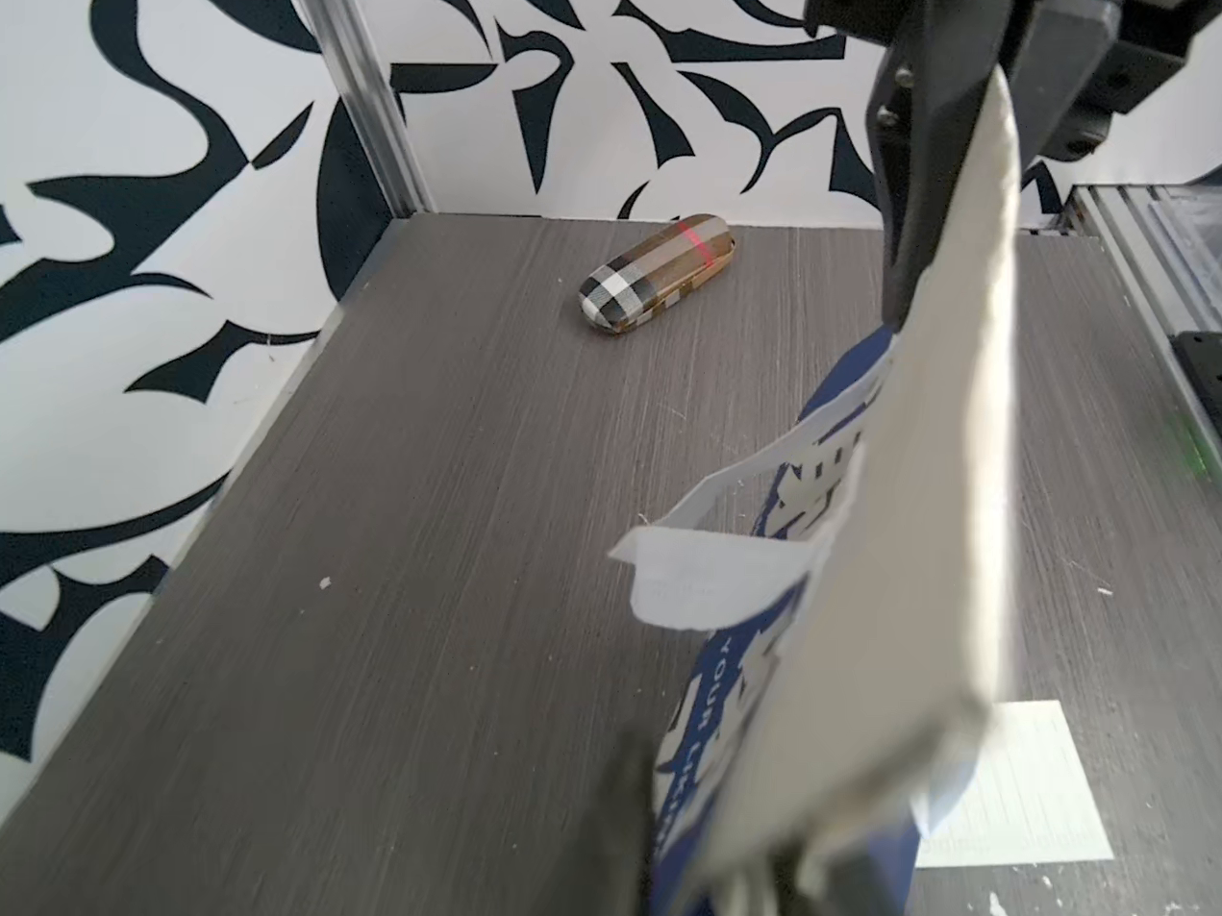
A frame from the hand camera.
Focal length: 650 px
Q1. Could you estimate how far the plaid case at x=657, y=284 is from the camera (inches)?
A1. 21.9 inches

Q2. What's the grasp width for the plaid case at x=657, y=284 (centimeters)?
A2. 5.9 centimeters

